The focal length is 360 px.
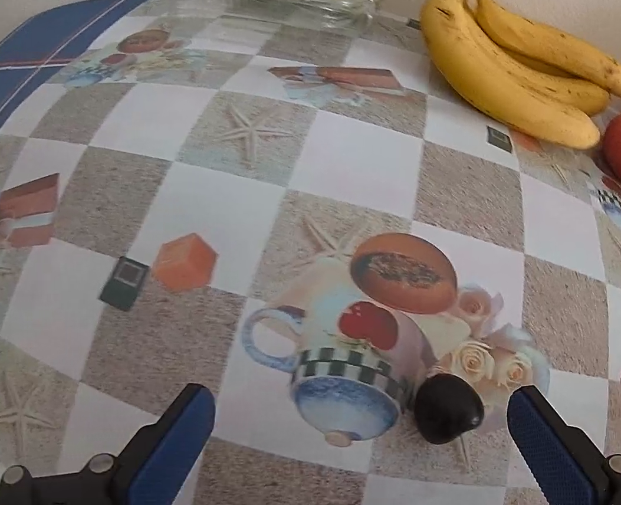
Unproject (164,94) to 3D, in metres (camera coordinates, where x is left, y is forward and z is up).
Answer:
(0.099, 0.211, 0.105)

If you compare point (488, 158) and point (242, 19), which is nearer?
point (488, 158)

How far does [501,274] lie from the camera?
167 millimetres

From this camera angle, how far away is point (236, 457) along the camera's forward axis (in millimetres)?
124

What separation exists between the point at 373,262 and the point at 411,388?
0.060 metres

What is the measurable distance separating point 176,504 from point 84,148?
0.200 metres

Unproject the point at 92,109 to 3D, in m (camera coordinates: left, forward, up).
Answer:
(0.152, 0.204, 0.100)

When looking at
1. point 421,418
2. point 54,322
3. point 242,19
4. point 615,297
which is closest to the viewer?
point 421,418

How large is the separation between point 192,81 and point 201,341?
0.175 m

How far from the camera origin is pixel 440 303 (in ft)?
0.520

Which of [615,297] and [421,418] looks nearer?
[421,418]

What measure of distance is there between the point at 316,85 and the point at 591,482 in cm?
24.6

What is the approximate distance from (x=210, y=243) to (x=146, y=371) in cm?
6.5

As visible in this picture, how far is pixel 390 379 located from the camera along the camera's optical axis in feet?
0.465

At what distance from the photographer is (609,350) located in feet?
0.487

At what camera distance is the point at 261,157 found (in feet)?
0.624

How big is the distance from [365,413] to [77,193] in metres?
0.190

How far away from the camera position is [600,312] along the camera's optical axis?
15.9cm

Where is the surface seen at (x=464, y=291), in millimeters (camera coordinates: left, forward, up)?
(-73, 162, -18)

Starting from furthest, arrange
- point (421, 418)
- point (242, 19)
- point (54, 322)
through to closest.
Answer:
point (242, 19) → point (54, 322) → point (421, 418)

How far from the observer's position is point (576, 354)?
148mm

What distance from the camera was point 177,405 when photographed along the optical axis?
0.297ft

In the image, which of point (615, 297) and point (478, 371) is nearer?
point (478, 371)
